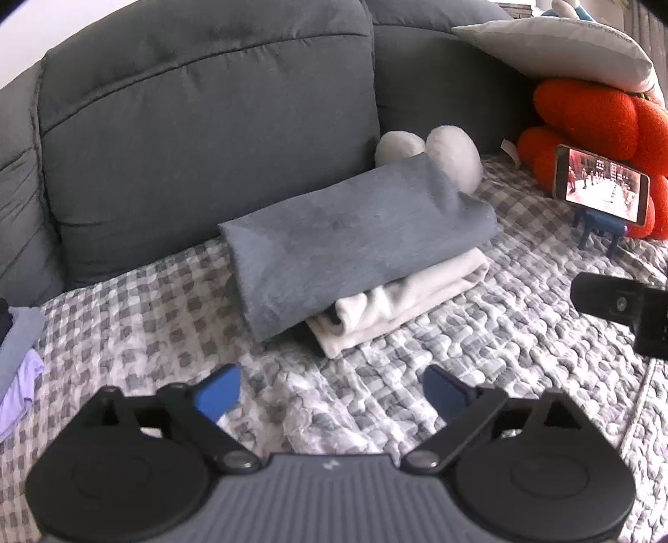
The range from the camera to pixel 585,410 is 19.0 cm.
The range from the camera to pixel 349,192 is 33.0 cm.
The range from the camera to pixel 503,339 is 26.2 cm.
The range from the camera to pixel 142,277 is 38.1 cm.
